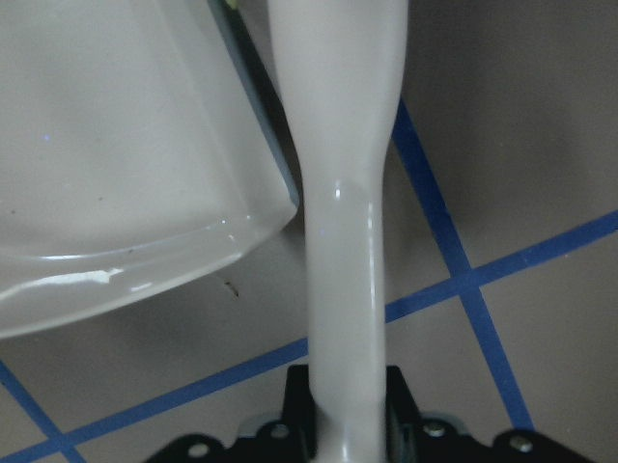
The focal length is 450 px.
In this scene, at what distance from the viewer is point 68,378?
236mm

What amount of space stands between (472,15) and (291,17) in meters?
0.085

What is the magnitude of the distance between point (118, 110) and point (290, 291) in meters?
0.110

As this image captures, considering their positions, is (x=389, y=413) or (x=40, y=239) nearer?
(x=389, y=413)

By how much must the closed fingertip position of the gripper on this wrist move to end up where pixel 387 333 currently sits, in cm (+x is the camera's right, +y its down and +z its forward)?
(2.5, -0.8, 5.9)

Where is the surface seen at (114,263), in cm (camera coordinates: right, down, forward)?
(-9.2, 1.6, 20.6)

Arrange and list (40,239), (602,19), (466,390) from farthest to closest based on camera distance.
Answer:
(466,390) > (40,239) > (602,19)

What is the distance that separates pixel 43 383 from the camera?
0.780ft

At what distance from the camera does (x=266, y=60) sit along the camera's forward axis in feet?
0.586

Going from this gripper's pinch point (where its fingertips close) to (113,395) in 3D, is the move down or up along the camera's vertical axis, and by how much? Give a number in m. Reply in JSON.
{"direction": "down", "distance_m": 0.030}

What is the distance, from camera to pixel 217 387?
0.234m

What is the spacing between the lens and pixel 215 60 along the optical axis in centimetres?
17.9

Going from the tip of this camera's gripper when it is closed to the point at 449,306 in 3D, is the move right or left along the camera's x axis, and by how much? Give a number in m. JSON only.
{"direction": "right", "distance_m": 0.053}

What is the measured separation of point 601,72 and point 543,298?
0.101 meters

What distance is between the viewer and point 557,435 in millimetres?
235

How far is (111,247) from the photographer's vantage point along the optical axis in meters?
0.204

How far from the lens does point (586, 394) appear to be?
226 millimetres

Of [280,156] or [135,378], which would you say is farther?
[135,378]

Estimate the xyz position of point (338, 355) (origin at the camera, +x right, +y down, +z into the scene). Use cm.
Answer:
(0.7, 3.7, 13.1)

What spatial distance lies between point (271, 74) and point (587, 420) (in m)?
0.233

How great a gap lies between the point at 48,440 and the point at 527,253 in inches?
10.79

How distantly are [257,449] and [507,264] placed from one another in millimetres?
146

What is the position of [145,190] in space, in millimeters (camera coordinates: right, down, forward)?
(-74, -17, 196)

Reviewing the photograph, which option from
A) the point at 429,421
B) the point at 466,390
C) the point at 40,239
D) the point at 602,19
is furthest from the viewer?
the point at 466,390

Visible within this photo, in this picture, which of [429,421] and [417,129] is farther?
[417,129]

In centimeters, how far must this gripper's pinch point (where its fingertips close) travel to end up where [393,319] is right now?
6.5

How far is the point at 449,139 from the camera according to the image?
7.36 inches
